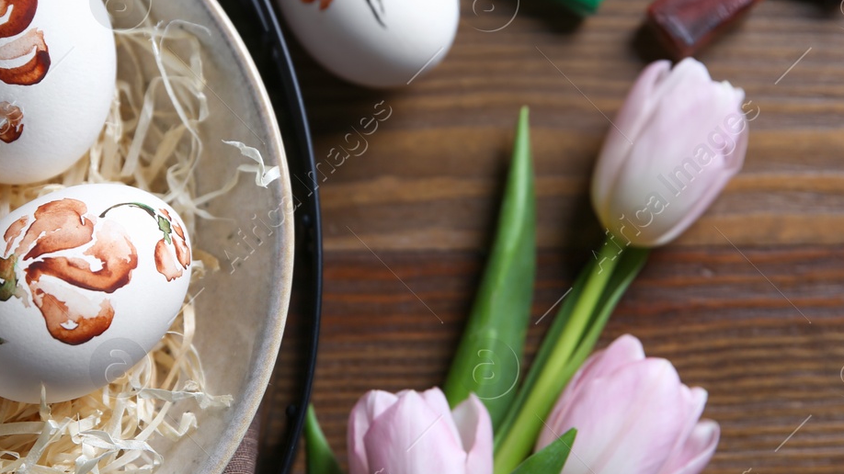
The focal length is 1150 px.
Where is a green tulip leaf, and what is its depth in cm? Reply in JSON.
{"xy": [502, 294], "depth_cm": 26.3}
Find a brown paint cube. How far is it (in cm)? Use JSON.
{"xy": [703, 5], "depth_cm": 27.5}
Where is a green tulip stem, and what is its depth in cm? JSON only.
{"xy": [554, 365], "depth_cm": 26.5}
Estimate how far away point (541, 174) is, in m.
0.276
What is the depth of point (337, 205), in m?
0.270
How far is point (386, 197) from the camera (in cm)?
27.1
